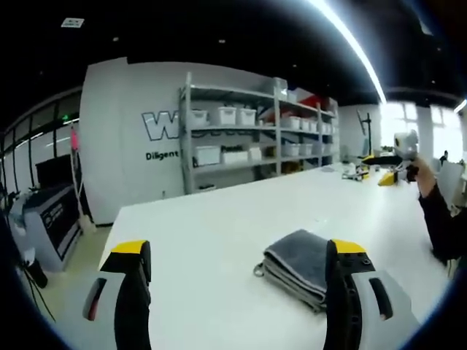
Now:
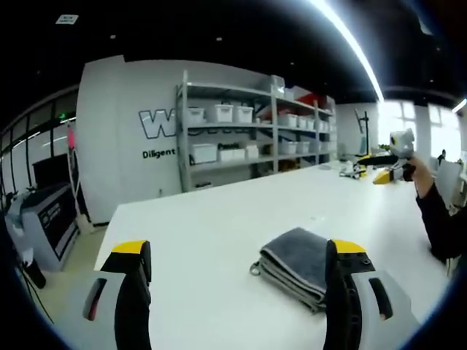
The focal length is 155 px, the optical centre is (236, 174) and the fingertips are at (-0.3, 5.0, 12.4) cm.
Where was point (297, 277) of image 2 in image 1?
[300, 278]
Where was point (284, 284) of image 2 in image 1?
[287, 285]
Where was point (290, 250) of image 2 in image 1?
[293, 252]
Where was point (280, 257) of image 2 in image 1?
[284, 259]
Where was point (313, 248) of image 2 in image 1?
[315, 249]
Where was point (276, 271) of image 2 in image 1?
[280, 272]
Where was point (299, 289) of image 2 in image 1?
[302, 290]
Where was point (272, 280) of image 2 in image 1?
[276, 281]
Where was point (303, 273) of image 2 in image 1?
[306, 274]
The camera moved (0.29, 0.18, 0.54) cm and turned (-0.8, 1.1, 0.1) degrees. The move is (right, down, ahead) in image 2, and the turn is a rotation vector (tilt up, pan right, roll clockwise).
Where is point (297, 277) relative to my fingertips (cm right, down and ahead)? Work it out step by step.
Same point in image 1: (300, 278)
Lens distortion: too large to triangulate
Estimated depth ≈ 21.5 cm
Right of the camera ≈ 10.9 cm
Down from the camera ≈ 18.3 cm
Offset = (right, down, depth) - fingertips = (10.9, 18.3, 21.5) - (-0.3, 5.0, 12.4) = (11.2, 13.3, 9.1) cm
Between the fingers? no
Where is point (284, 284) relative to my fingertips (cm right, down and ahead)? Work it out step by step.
Same point in image 1: (287, 285)
Lens distortion: too large to triangulate
Estimated depth ≈ 22.8 cm
Right of the camera ≈ 9.1 cm
Down from the camera ≈ 20.6 cm
Offset = (right, down, depth) - fingertips = (9.1, 20.6, 22.8) - (-0.3, 5.0, 12.4) = (9.4, 15.6, 10.4) cm
Between the fingers? no
